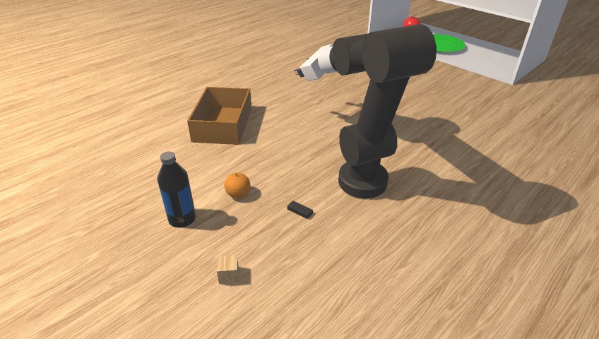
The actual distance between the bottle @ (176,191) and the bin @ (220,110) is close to 53.1 centimeters.
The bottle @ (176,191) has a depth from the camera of 90.3 centimeters.
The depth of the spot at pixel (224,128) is 119.7 centimeters.
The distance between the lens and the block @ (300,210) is 99.5 centimeters.
